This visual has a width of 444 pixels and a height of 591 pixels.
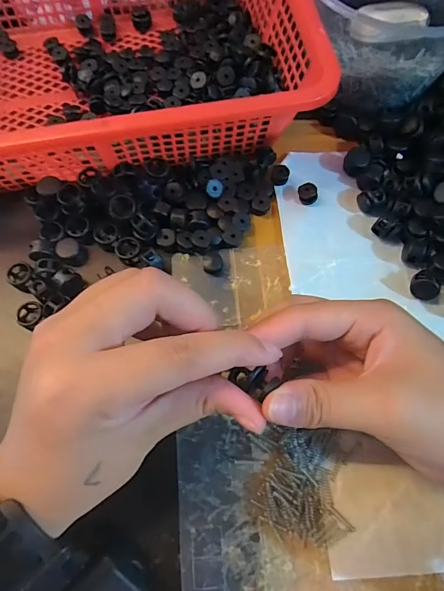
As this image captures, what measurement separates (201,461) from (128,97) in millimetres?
269

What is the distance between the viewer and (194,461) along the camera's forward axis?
0.22 meters

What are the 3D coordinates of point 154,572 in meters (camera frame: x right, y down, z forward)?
(-0.035, 0.145, 0.202)

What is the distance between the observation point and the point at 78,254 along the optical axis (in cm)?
26.2

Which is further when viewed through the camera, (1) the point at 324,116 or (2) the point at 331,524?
(1) the point at 324,116

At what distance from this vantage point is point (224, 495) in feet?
0.71

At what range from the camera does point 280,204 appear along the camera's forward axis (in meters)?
0.28

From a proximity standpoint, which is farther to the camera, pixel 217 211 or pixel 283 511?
pixel 217 211

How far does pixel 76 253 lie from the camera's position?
10.25 inches

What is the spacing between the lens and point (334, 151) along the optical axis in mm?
297

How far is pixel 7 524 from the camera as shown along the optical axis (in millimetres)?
152

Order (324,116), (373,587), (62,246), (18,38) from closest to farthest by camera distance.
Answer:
(373,587) < (62,246) < (324,116) < (18,38)

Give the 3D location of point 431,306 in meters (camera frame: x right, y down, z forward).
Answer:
(0.137, 0.007, 0.252)

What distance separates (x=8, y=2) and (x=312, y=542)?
460 millimetres

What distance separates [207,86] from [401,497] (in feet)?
0.97

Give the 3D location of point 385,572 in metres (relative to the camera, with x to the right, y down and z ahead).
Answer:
(0.085, 0.144, 0.201)

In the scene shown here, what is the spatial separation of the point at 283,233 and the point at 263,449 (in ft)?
0.46

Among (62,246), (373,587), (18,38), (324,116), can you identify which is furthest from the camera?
(18,38)

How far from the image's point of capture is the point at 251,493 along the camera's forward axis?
0.705 ft

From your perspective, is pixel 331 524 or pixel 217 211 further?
pixel 217 211

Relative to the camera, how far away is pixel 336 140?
0.998 feet

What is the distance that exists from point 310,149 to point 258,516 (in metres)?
0.26
